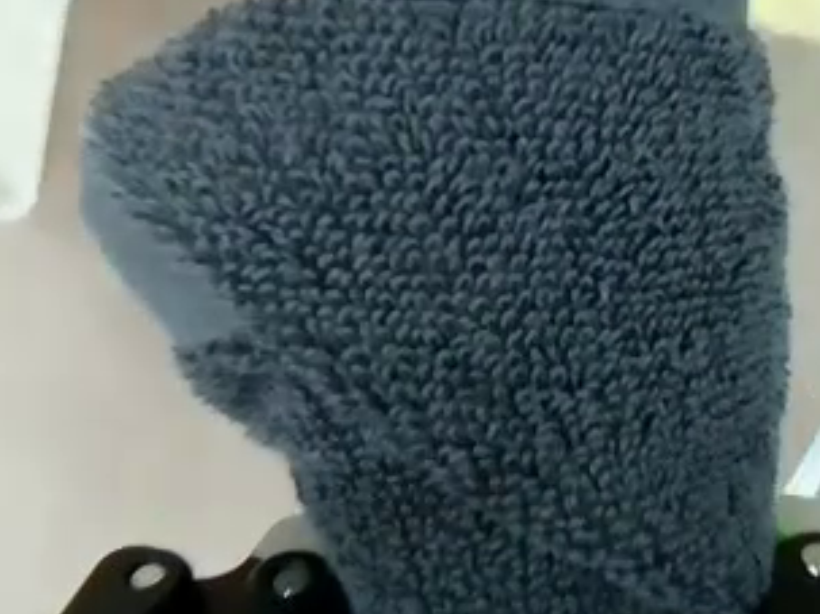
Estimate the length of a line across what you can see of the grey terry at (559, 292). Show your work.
True size ≈ 6.2 cm
Opposite edges: (166, 332), (786, 269)
Size in the image = √((786 − 166)² + (332 − 269)²) = 623 px
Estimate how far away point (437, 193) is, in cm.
8.7
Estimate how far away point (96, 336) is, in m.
0.361
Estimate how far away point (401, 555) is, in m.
0.089
